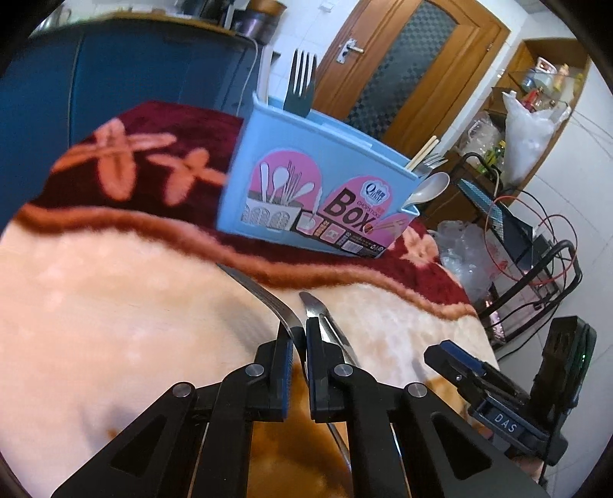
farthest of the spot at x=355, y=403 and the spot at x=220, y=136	the spot at x=220, y=136
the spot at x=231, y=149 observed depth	278 mm
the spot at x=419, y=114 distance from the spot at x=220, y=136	1331 mm
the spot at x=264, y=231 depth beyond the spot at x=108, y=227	66 mm
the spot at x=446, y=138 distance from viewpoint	1126 mm
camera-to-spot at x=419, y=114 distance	1076 mm
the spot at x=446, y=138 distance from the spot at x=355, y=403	1610 mm
